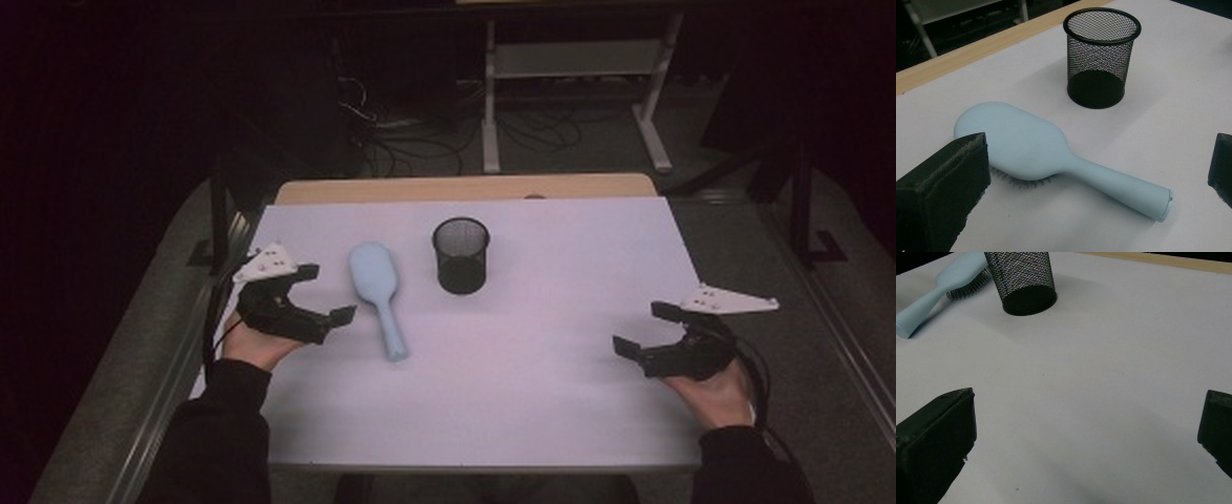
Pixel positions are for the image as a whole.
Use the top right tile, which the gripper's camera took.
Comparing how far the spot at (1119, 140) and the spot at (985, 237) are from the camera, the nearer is the spot at (985, 237).
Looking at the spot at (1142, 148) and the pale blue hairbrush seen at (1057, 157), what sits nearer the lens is the pale blue hairbrush seen at (1057, 157).
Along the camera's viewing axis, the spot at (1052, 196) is nine inches out.
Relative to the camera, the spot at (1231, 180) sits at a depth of three inches.
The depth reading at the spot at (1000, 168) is nine inches.
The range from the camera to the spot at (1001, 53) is sixteen inches.
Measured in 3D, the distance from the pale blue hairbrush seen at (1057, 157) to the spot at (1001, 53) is ten inches.
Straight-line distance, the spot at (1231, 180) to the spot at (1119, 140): eight inches.
